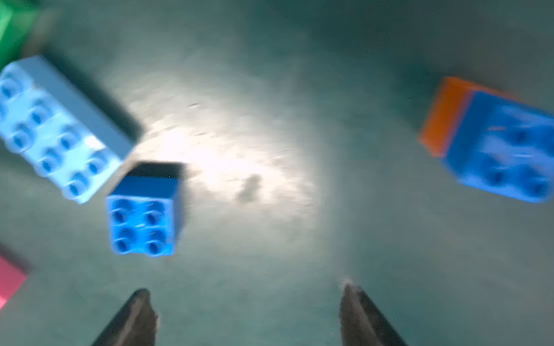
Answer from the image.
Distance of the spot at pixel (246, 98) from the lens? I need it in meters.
approximately 0.166 meters
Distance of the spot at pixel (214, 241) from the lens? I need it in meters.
approximately 0.201 meters
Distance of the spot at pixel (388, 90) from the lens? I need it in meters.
approximately 0.168 meters
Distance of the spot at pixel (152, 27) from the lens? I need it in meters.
approximately 0.149 meters
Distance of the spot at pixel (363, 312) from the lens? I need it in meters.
approximately 0.094 meters
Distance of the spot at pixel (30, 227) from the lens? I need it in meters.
approximately 0.193 meters
